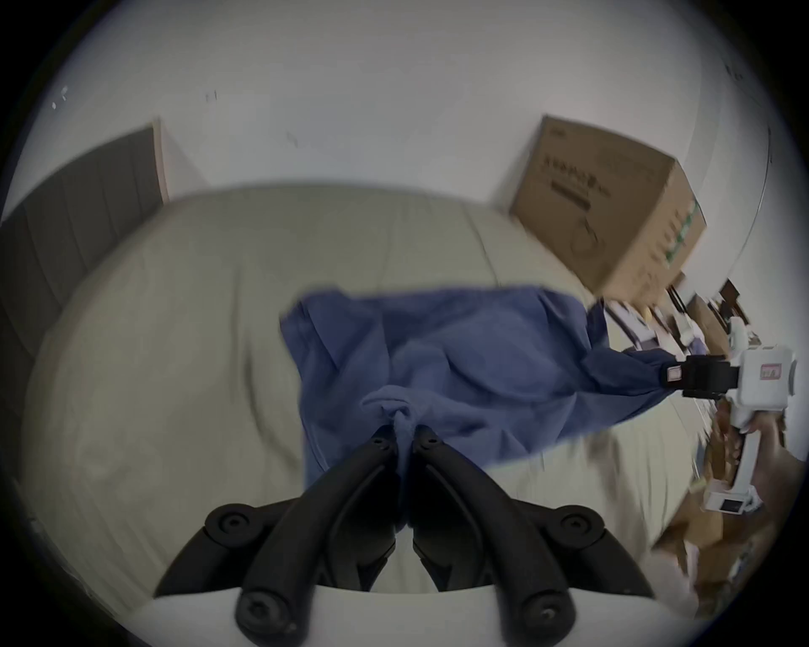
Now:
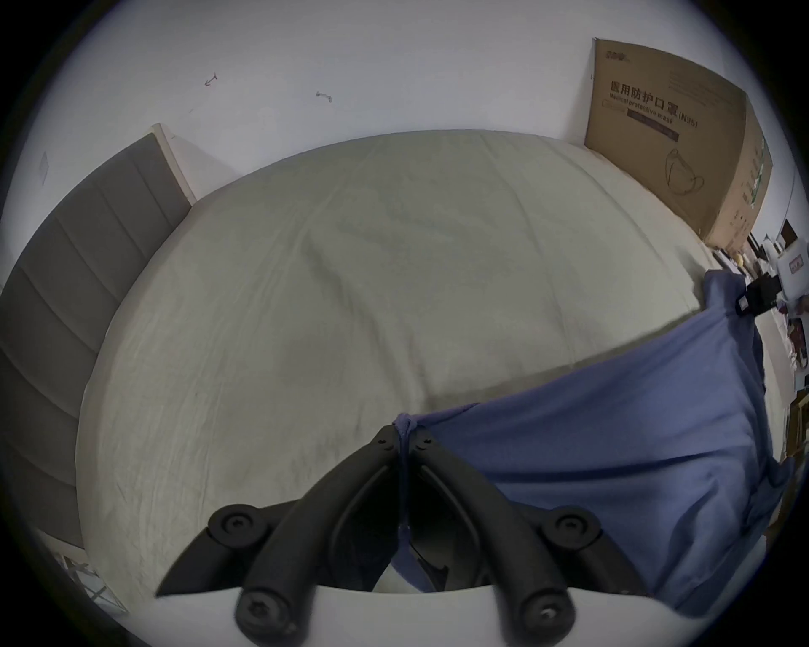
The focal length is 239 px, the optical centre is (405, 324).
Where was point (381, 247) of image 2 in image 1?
[287, 275]
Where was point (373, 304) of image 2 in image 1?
[270, 307]
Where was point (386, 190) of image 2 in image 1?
[309, 234]
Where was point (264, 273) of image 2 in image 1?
[212, 277]
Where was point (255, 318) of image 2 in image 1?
[200, 304]
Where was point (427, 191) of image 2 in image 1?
[336, 240]
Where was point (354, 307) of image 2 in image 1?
[259, 307]
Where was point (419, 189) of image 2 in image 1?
[331, 237]
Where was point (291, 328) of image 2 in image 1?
[221, 314]
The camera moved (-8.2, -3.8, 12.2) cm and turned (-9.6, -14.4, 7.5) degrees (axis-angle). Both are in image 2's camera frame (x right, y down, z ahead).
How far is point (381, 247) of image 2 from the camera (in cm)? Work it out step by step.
Same point in image 1: (287, 275)
Lens distortion: too large to triangulate
Estimated depth ≈ 23.8 cm
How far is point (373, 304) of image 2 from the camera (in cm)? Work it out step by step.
Same point in image 1: (270, 307)
Lens distortion: too large to triangulate
Estimated depth ≈ 19.6 cm
